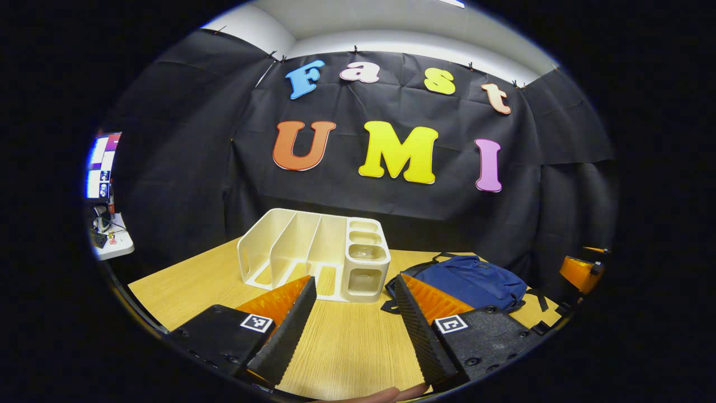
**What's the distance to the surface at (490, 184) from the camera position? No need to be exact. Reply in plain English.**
Looking through the camera, the surface at (490, 184) is about 664 millimetres away.

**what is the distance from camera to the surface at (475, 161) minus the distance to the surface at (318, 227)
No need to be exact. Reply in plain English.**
Measured from the camera, the surface at (475, 161) sits behind the surface at (318, 227) by 162 millimetres.

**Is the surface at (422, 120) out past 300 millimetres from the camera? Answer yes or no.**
Yes

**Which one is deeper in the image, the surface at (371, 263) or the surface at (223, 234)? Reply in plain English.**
In terms of distance to the camera, between the surface at (223, 234) and the surface at (371, 263) the larger belongs to the surface at (223, 234).

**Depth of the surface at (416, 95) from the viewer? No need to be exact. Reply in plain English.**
The distance from the camera to the surface at (416, 95) is 699 millimetres.

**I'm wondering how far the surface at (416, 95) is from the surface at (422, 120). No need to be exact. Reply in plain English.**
In the real scene, the surface at (422, 120) and the surface at (416, 95) are separated by 172 millimetres, point to point.

